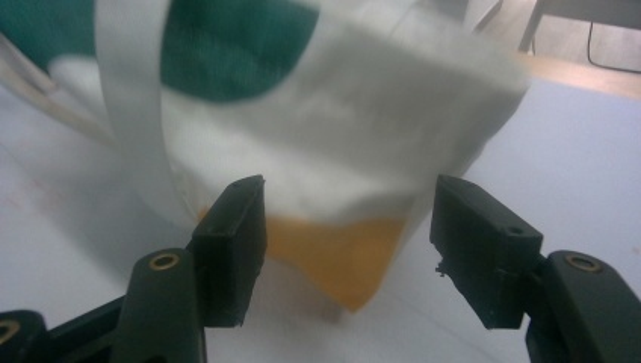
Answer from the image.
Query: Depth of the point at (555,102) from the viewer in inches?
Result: 12.6
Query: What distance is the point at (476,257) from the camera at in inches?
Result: 3.0
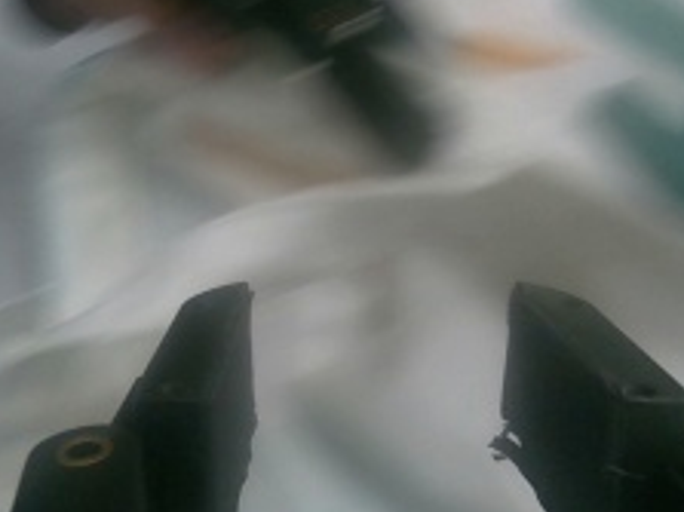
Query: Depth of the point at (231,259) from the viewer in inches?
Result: 8.9
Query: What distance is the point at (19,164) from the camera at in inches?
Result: 10.4
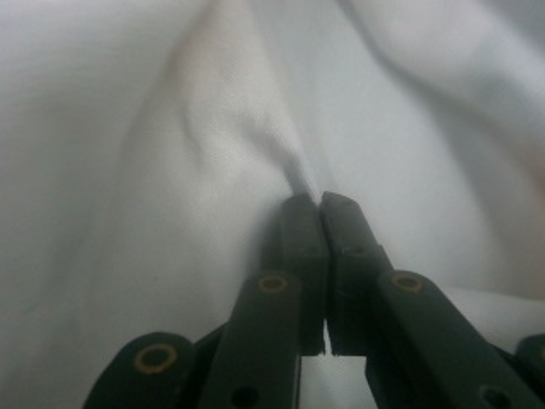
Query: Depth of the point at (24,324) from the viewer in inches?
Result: 3.6
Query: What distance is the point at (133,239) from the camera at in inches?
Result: 3.9
